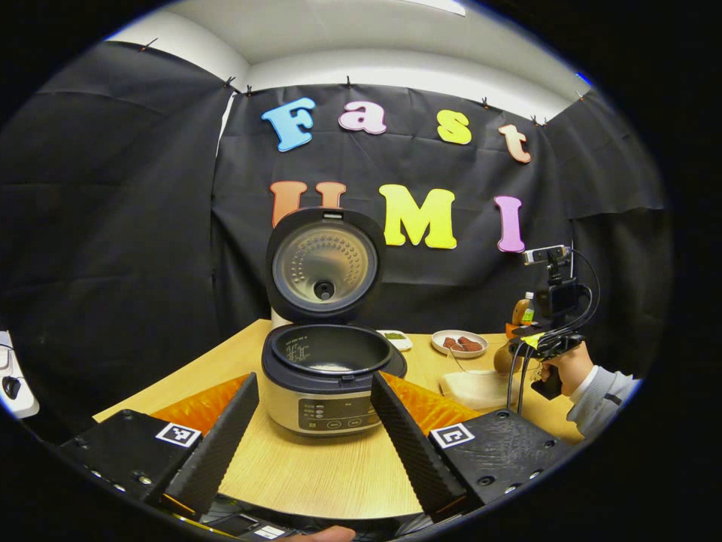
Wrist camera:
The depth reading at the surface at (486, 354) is 66.9 cm.
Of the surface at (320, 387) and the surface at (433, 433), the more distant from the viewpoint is the surface at (320, 387).
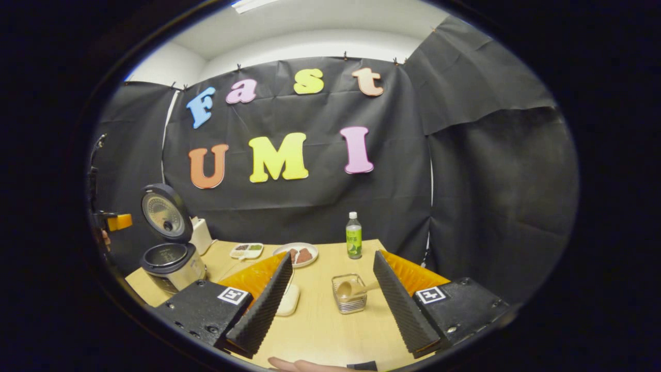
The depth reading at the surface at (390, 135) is 93.2 cm.
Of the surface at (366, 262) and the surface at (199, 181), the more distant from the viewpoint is the surface at (199, 181).
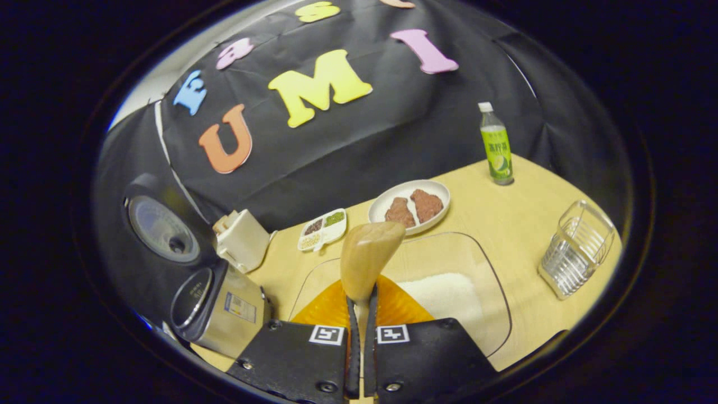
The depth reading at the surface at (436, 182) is 43.6 cm.
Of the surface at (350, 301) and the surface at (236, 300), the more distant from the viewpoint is the surface at (236, 300).
